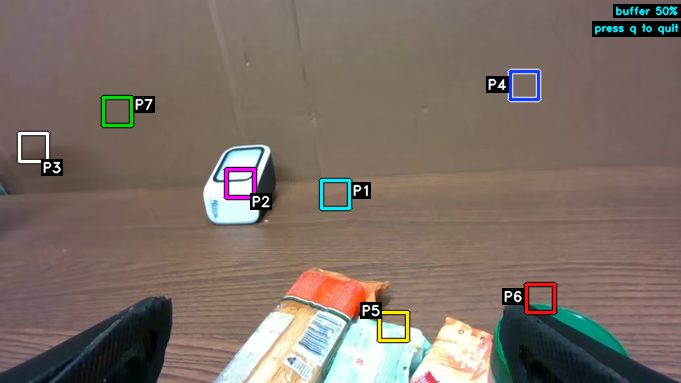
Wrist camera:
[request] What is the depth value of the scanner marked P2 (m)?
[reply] 0.530
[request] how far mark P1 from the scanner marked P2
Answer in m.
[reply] 0.159
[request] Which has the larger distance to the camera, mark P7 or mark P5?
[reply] mark P7
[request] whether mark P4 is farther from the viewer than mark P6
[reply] yes
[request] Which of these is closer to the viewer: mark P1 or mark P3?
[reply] mark P1
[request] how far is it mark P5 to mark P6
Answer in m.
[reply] 0.153
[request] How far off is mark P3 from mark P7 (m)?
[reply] 0.276
